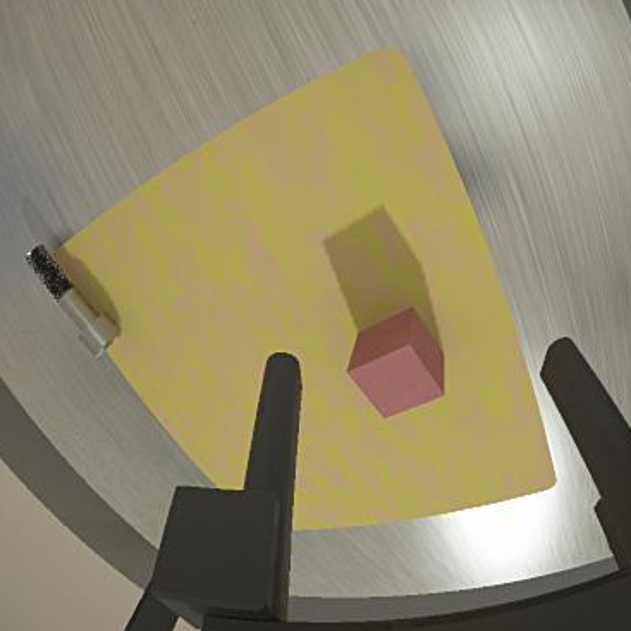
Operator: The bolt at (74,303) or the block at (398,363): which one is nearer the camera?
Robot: The block
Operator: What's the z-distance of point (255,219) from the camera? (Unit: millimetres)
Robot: ~228 millimetres
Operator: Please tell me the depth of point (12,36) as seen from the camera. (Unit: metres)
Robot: ~0.201 metres
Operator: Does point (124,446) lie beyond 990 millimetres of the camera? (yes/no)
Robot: No
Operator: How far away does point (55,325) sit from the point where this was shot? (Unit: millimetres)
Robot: ~330 millimetres
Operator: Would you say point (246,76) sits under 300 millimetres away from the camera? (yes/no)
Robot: Yes
